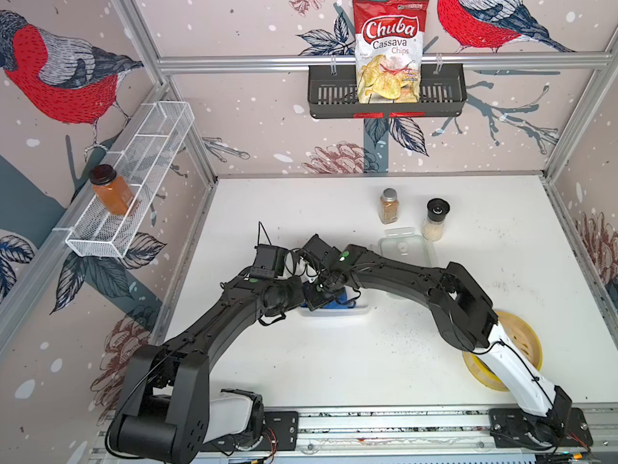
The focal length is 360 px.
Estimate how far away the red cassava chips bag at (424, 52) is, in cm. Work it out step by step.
Opposite edges: (419, 103), (429, 0)
Physical size ~ 24.2 cm
Size in pixels = sqrt((429 - 419)**2 + (103 - 0)**2) = 103 px
Depth = focal length * physical size / size in pixels = 360 * 24.2 / 103 = 84.6 cm
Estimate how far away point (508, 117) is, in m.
1.142
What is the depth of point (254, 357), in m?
0.853
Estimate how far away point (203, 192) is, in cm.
125.2
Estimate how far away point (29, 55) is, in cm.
61.8
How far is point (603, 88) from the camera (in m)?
0.994
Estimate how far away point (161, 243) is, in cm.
99.5
